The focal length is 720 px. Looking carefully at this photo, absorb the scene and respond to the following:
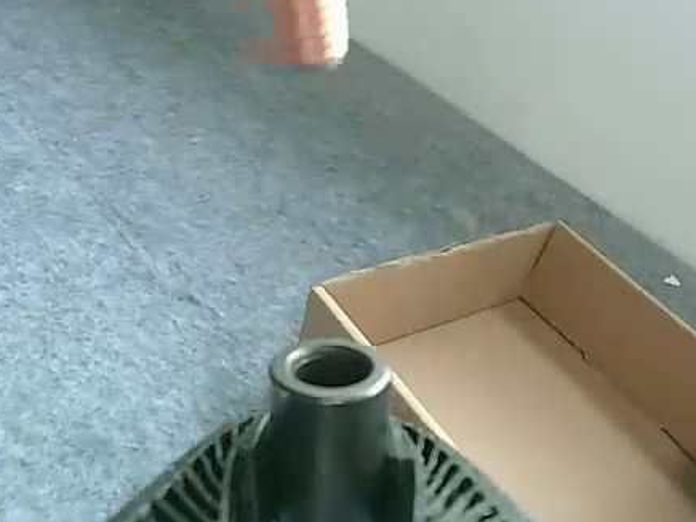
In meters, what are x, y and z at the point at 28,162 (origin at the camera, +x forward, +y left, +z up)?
(0.393, 0.170, 0.052)

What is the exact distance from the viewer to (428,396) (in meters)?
0.319

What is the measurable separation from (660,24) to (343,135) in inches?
8.15

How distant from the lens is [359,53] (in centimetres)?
60.2

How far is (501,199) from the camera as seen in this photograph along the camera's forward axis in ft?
1.553

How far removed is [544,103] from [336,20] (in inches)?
17.80

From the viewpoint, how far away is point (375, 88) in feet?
1.838

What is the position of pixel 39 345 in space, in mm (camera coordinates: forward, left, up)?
(298, 126, -34)

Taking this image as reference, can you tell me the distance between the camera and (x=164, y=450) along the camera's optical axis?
0.887 ft

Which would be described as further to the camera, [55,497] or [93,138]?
[93,138]

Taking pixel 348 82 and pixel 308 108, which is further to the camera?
pixel 348 82

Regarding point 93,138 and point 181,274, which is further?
point 93,138

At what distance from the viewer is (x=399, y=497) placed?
10.9 cm

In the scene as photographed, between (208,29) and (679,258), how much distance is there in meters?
0.384

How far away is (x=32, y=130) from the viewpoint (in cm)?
41.6

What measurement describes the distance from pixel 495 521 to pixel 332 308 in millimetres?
183

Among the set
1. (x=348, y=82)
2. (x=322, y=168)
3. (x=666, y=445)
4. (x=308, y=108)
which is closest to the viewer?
(x=666, y=445)

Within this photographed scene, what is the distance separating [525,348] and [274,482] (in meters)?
0.268

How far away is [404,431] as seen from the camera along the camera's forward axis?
0.117 m

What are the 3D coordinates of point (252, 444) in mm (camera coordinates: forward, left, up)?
(110, 15, -28)

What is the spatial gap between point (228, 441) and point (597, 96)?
435 millimetres

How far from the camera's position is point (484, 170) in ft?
1.637

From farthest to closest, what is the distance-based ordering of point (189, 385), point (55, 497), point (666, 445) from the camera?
point (666, 445)
point (189, 385)
point (55, 497)
